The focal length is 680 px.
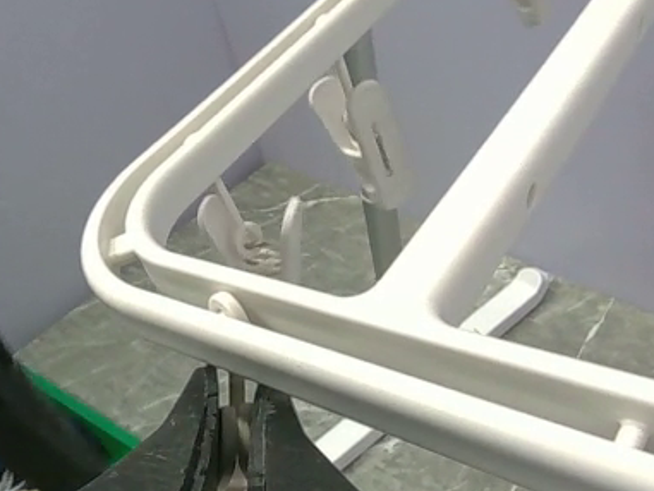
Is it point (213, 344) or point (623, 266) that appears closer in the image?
point (213, 344)

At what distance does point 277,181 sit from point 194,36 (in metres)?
0.225

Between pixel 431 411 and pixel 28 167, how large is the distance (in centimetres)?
78.8

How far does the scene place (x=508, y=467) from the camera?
10.1 cm

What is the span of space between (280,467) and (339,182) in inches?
33.64

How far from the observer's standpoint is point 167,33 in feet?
2.845

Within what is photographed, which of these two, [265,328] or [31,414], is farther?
[31,414]

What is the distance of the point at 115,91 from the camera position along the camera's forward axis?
84.0cm

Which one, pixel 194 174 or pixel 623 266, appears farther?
pixel 623 266

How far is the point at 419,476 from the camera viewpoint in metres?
0.586

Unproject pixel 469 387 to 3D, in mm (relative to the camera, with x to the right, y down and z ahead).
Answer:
(23, 23, 110)

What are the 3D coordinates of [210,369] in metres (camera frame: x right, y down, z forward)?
(-0.024, 0.025, 0.134)

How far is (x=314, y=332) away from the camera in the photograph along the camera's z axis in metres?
0.125

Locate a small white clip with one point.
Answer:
(237, 438)

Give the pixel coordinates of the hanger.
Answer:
[424,368]

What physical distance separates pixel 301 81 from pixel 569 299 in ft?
1.880

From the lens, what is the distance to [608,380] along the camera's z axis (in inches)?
3.89

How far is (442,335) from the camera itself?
111mm

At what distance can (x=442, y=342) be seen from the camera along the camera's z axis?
0.362 ft
